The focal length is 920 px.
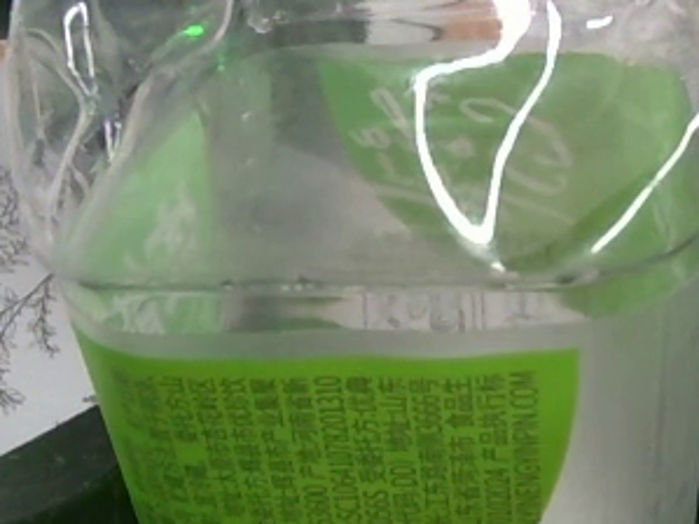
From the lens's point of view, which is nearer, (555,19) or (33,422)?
(555,19)

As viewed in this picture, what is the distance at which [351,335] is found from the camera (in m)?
0.07

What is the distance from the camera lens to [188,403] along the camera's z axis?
0.242 feet

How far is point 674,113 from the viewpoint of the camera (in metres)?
0.07

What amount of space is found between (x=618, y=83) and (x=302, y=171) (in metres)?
0.03

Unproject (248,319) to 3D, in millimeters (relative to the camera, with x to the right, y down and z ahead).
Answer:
(-7, 4, 70)

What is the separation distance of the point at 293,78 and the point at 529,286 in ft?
0.08

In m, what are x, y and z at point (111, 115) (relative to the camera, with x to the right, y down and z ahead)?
(-0.020, -0.012, 0.077)

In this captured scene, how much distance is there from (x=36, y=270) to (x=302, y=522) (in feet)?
1.09

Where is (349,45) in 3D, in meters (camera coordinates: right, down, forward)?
(0.000, -0.017, 0.070)

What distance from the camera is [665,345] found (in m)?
0.07

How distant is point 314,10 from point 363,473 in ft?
0.12

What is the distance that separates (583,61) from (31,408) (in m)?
0.33

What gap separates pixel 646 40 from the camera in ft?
0.23

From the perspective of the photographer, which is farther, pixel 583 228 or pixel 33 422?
pixel 33 422

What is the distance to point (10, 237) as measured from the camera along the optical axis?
39.0 cm

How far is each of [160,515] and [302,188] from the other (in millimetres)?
33

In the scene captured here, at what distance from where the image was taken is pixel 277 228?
70mm

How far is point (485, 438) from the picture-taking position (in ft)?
0.23

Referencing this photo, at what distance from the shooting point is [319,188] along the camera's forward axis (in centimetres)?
6.9

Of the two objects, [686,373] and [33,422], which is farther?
[33,422]
